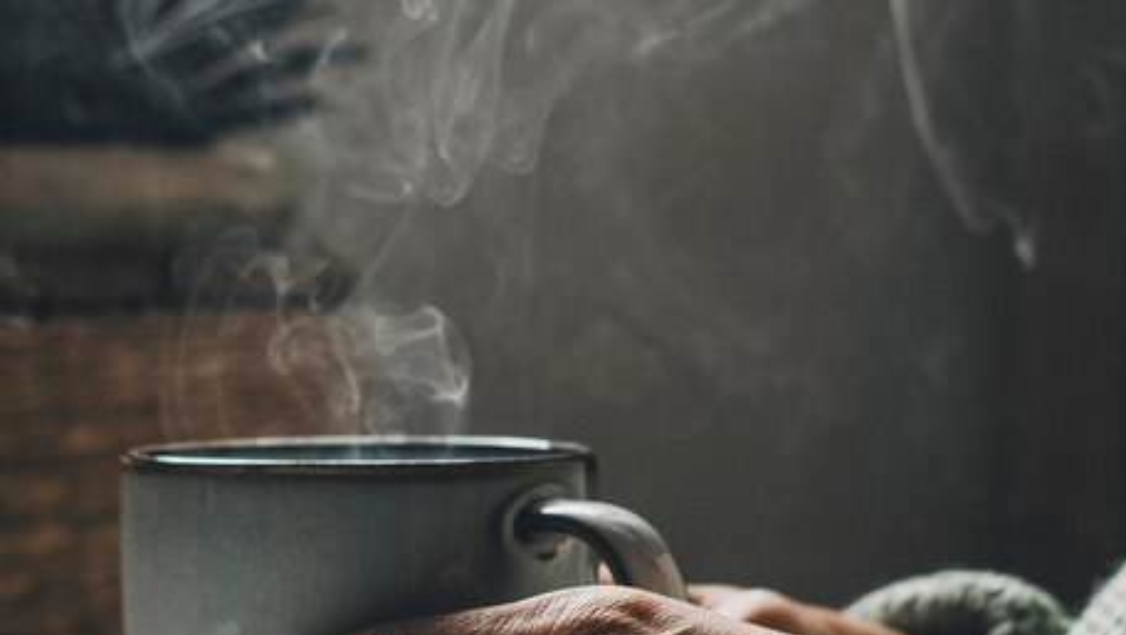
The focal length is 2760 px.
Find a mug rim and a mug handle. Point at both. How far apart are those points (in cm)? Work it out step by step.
Mug rim: at (351, 465), depth ≈ 53.6 cm
Mug handle: at (608, 539), depth ≈ 56.0 cm
Offset across the image ≈ 5.1 cm
Depth offset = 56.0 - 53.6 = 2.4 cm
Straight-line distance = sqrt(offset across the image^2 + depth offset^2) = sqrt(5.1^2 + 2.4^2) = 5.6 cm
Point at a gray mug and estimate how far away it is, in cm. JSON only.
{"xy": [339, 557], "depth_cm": 53.9}
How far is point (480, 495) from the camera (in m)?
0.55
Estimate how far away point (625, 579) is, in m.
0.57
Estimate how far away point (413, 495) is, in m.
0.54
